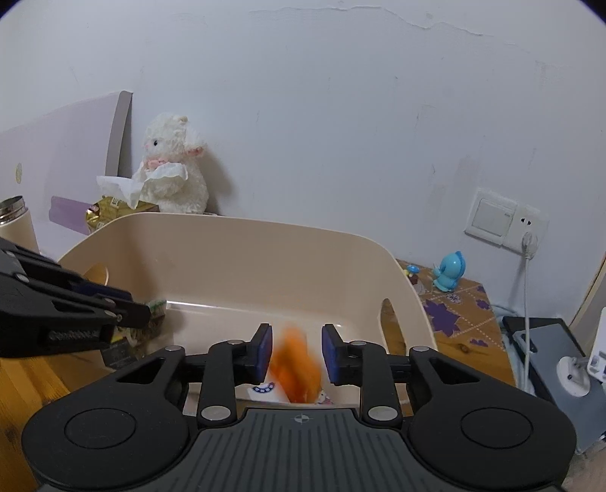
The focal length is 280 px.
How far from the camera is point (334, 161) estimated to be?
460 mm

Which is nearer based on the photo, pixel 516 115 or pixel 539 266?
pixel 516 115

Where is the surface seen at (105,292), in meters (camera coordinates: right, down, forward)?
(-0.140, 0.019, 0.163)

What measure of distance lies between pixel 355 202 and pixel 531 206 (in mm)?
338

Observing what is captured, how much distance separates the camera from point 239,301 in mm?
316

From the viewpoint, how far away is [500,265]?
450 mm

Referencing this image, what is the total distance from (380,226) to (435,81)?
27.8 centimetres

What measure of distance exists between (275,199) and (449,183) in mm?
318

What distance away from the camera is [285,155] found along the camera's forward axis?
1.570ft

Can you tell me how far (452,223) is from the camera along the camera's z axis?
0.45 metres

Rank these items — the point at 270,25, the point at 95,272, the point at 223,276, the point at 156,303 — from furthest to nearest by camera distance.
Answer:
the point at 270,25 → the point at 223,276 → the point at 156,303 → the point at 95,272

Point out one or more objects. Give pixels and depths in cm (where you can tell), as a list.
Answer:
- beige flask (17,223)
- blue figurine (449,273): 41.1 cm
- dark tablet (549,341)
- blurred orange plush toy (297,365)

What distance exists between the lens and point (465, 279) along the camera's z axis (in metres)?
0.47

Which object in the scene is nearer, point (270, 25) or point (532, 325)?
point (270, 25)

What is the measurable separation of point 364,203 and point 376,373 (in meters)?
0.44

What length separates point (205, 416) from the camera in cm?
5.5

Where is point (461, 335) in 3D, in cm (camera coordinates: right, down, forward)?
(21.6, 9.6, 33.8)

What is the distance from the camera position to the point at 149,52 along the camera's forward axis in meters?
0.42
